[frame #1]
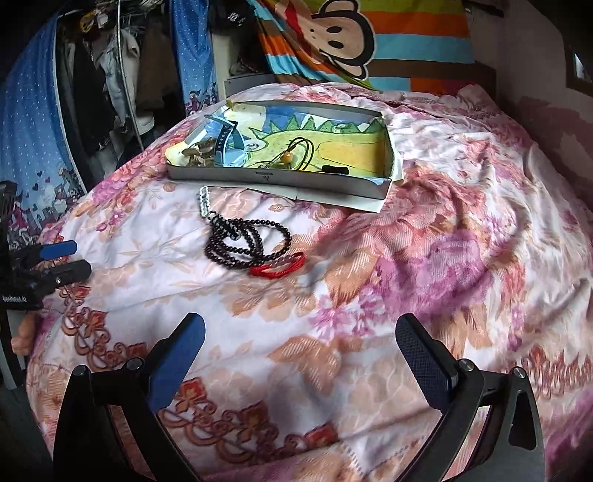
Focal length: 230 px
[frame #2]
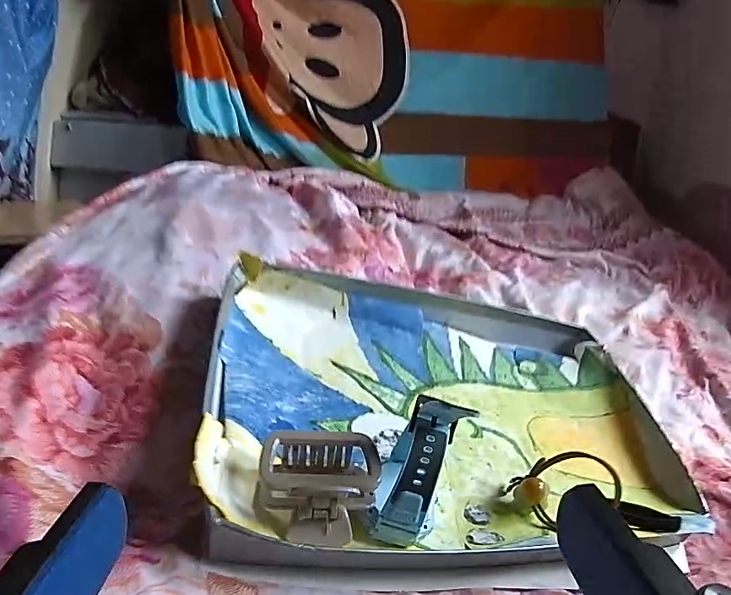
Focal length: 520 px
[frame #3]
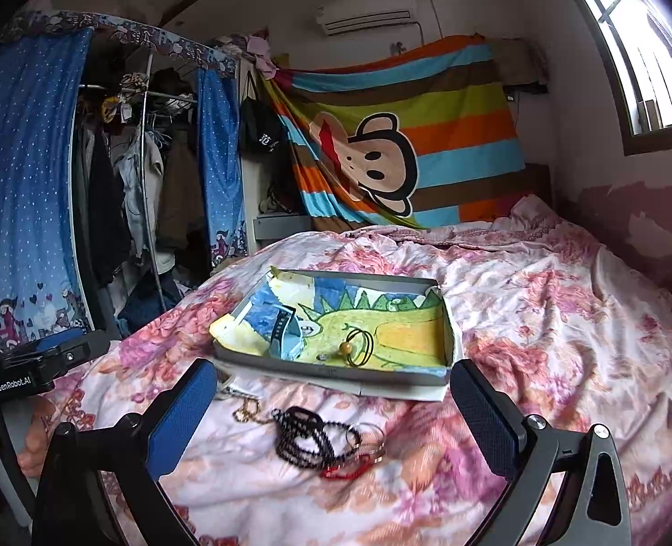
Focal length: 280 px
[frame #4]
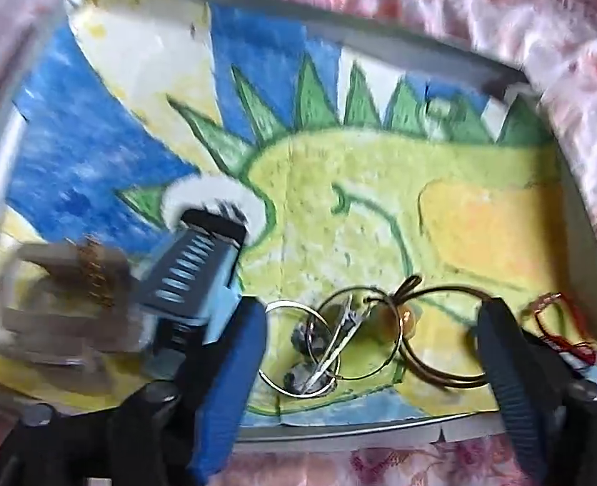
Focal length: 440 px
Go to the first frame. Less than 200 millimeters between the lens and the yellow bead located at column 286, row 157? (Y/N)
N

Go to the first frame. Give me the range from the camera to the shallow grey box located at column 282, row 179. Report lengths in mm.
289 millimeters

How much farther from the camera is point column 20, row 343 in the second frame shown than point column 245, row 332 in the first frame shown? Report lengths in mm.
183 millimeters

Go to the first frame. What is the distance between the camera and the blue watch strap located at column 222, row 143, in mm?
291 millimeters

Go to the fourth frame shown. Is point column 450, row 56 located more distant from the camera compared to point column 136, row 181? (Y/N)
Y

